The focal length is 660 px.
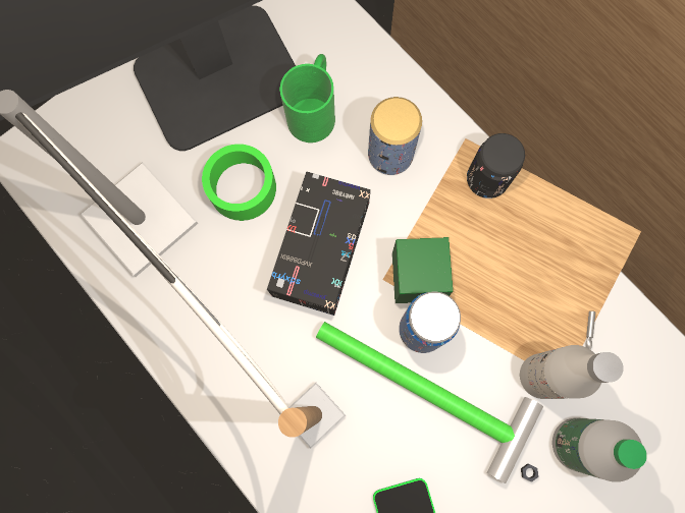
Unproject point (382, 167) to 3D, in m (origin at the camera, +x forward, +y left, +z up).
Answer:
(0.924, -0.056, 0.125)

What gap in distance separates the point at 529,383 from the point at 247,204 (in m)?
0.44

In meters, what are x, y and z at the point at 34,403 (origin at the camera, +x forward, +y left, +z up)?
(1.643, 0.773, -0.369)

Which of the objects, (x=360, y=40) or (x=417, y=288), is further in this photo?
(x=360, y=40)

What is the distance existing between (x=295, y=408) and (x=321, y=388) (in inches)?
13.44

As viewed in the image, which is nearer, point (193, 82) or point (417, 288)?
point (417, 288)

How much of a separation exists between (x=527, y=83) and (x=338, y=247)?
712mm

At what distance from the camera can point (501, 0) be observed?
1235mm

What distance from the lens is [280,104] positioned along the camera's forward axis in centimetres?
96.8

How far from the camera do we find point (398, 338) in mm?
901

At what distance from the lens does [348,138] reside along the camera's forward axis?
964mm

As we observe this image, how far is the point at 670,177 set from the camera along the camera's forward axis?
1.19 meters

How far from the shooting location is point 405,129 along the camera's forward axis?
0.84 metres

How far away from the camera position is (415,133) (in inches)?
32.93

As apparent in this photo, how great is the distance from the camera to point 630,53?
105.5 cm

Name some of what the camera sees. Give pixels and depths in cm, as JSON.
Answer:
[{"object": "can", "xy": [393, 134], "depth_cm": 83.5}, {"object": "monitor", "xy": [97, 44], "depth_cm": 78.3}, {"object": "box", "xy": [319, 243], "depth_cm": 86.6}]

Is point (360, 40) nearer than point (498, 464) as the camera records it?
No

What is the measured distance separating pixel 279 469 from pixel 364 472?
0.11 meters
